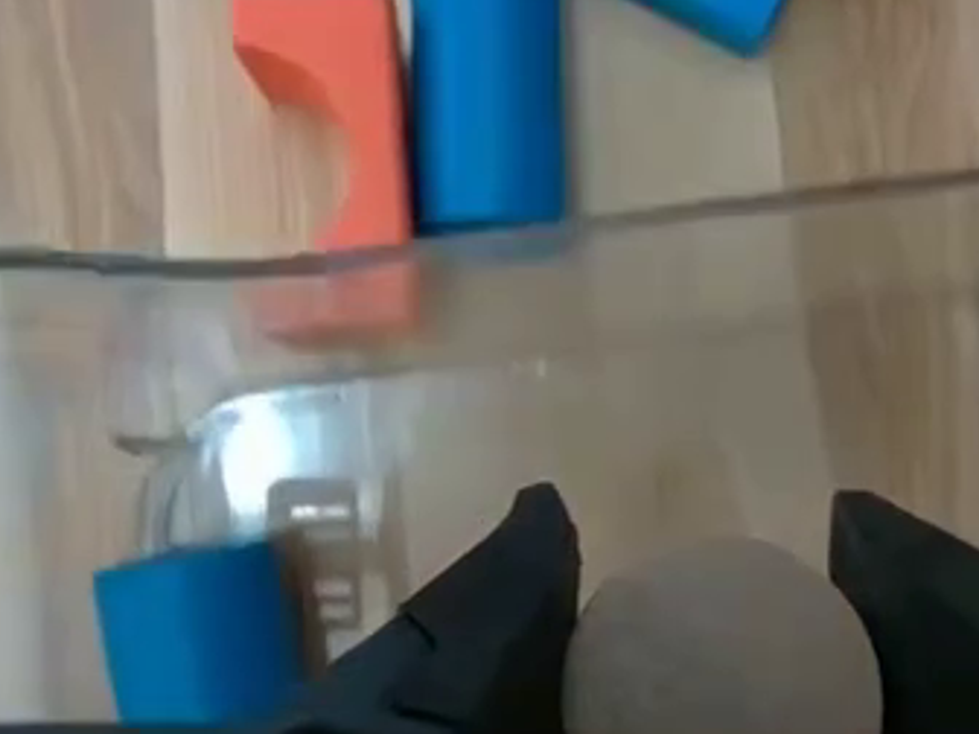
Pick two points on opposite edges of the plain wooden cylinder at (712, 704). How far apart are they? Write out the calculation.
Physical size ≈ 2.9 cm
Edge pixels: (569, 733), (877, 672)
Size in the image = sqrt((877 - 569)^2 + (733 - 672)^2) = 314 px
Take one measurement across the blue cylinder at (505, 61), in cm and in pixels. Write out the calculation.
Physical size ≈ 2.8 cm
Edge pixels: (412, 63), (561, 60)
Size in the image = sqrt((561 - 412)^2 + (63 - 60)^2) = 149 px
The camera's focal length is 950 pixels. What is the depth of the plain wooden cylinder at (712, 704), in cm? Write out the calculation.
Distance = focal length * physical size / size in the image = 950 * 2.9 / 314 = 8.8 cm
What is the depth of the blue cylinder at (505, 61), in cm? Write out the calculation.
Distance = focal length * physical size / size in the image = 950 * 2.8 / 149 = 17.9 cm
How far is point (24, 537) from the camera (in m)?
0.182
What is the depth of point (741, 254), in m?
0.207
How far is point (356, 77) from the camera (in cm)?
16.7
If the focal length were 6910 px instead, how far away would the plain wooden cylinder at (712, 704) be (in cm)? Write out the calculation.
Distance = focal length * physical size / size in the image = 6910 * 2.9 / 314 = 63.8 cm
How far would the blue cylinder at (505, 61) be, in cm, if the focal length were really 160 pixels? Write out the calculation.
Distance = focal length * physical size / size in the image = 160 * 2.8 / 149 = 3.0 cm
